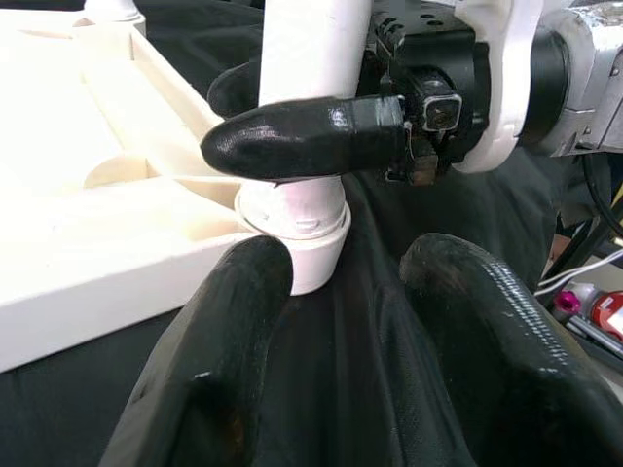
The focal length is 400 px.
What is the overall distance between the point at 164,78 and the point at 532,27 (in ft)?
0.707

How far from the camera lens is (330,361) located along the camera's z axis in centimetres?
16.5

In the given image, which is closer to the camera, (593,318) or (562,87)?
(562,87)

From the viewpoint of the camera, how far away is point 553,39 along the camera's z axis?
138 mm

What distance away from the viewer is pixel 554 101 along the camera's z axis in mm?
140

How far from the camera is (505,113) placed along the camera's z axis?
5.01 inches

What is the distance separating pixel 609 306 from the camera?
0.858m

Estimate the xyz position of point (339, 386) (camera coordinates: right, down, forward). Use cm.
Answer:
(1.0, 6.0, 15.7)

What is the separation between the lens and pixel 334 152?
0.120 metres

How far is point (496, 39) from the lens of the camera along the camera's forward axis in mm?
122

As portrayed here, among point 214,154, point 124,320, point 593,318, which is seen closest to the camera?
point 214,154

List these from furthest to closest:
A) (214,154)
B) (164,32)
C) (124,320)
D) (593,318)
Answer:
1. (593,318)
2. (164,32)
3. (124,320)
4. (214,154)

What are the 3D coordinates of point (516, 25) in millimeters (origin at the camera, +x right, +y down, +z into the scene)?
(61, -64, 119)

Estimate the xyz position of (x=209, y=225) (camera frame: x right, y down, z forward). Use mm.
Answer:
(-45, -4, 171)

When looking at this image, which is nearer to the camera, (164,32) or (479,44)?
(479,44)

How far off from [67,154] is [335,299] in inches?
6.46

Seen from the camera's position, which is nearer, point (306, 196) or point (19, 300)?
point (19, 300)

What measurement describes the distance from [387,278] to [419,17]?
0.118 metres

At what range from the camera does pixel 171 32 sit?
383 mm

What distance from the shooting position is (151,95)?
26.1 centimetres

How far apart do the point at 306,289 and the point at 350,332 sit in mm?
29

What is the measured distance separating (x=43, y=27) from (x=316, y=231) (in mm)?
279

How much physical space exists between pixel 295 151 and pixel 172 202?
7.5 centimetres
